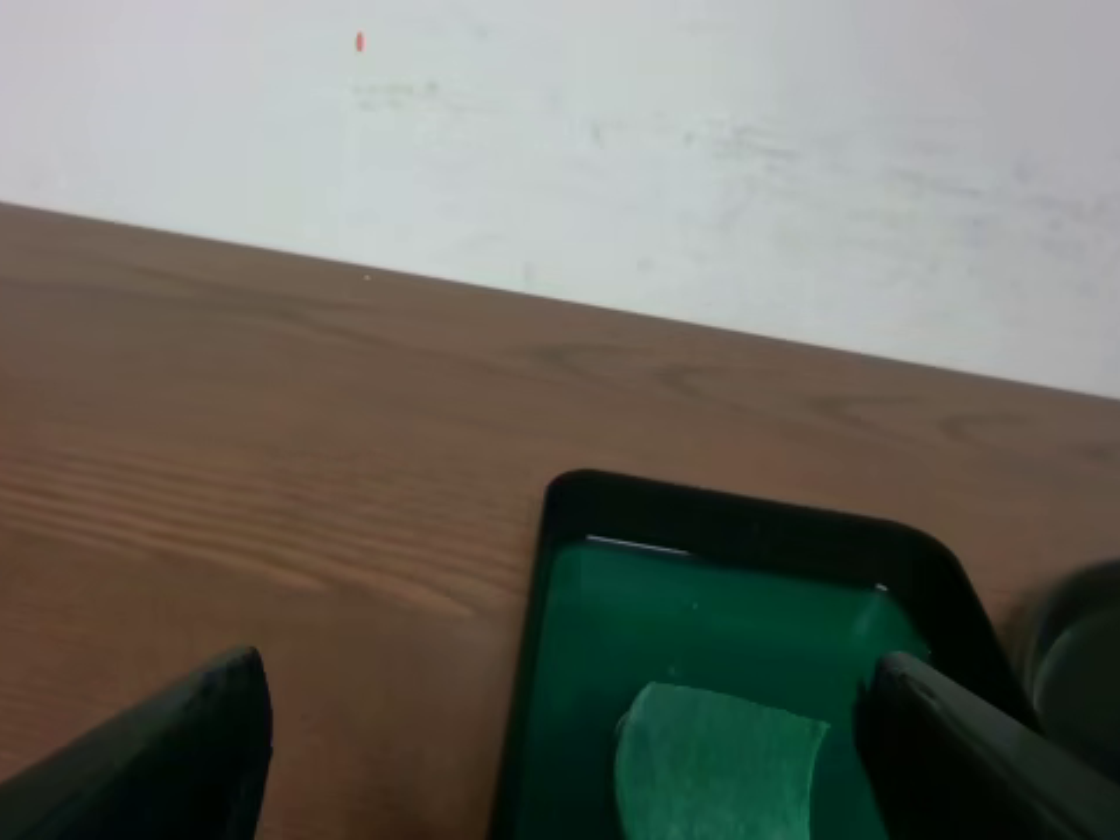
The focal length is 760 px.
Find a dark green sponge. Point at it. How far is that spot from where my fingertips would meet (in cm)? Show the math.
Where the fingertips would meet: pixel (559, 689), depth ≈ 9.5 cm
Dark green sponge: pixel (715, 754), depth ≈ 24.6 cm
Ahead = object depth − fingertip depth = 24.6 − 9.5 = 15.1 cm
Right of the fingertips ≈ 4.9 cm
Down from the fingertips ≈ 7.5 cm
Total distance = √(ahead² + right² + down²) = √(15.1² + 4.9² + 7.5²) = 17.6 cm
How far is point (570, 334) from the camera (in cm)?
56.5
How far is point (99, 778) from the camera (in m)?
0.062
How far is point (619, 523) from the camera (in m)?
0.359
